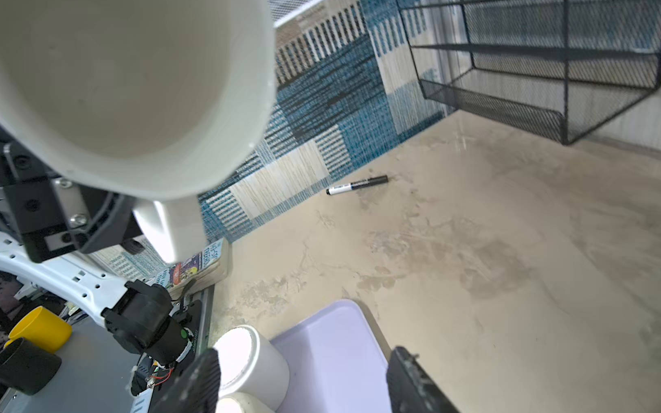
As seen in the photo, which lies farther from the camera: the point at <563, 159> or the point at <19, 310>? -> the point at <19, 310>
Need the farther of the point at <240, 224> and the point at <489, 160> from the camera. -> the point at <240, 224>
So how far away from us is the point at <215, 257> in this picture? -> approx. 61.8 centimetres
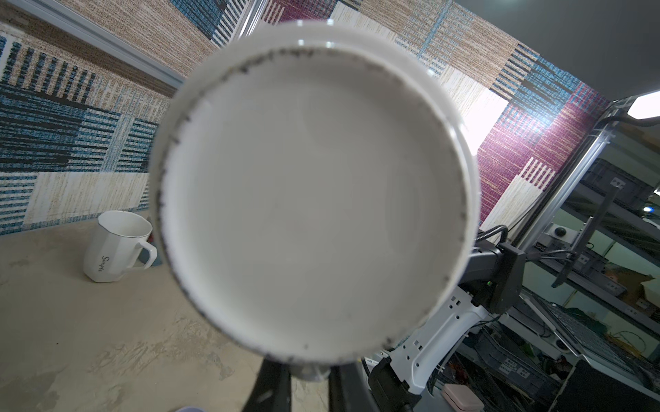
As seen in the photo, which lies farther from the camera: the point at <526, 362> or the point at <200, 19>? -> the point at <526, 362>
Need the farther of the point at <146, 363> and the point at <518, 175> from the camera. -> the point at <518, 175>
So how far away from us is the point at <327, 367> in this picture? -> approx. 6.8 centimetres
